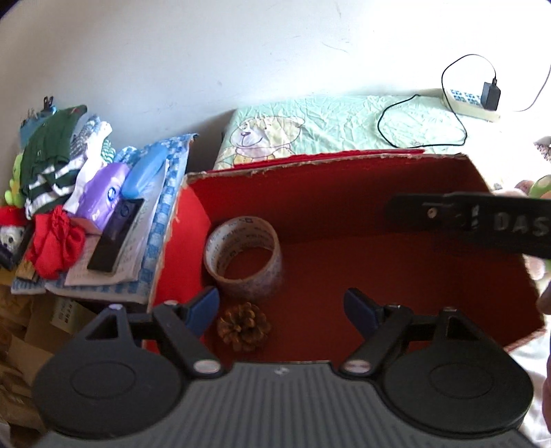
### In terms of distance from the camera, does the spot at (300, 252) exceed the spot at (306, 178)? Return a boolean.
True

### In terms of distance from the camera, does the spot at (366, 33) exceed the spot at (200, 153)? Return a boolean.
False

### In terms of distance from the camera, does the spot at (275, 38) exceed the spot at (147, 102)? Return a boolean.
False

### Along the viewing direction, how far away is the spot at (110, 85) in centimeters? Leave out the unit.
55.2

